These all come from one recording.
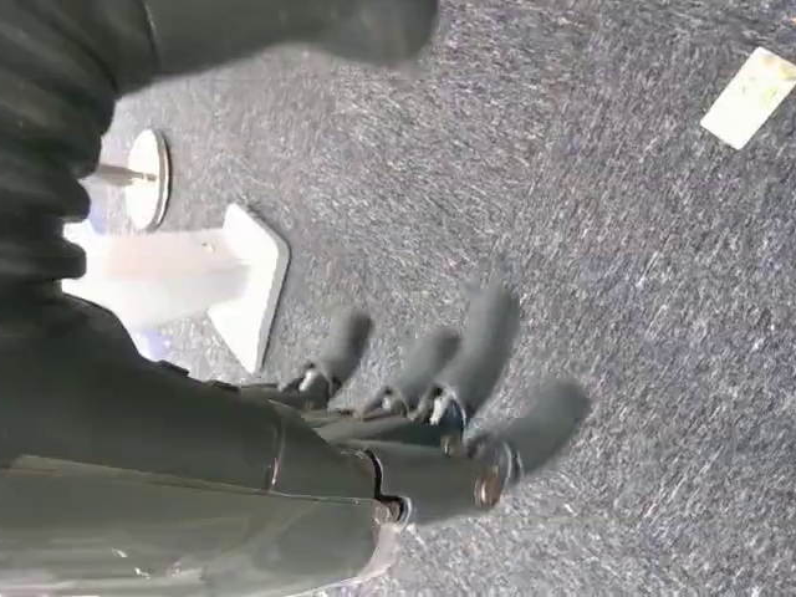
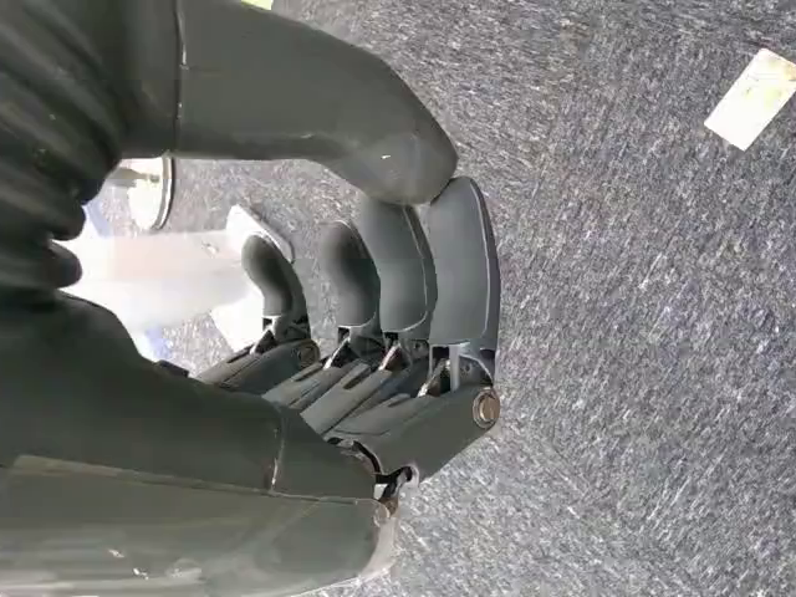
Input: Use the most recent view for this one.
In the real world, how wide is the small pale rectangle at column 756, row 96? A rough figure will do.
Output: 54mm
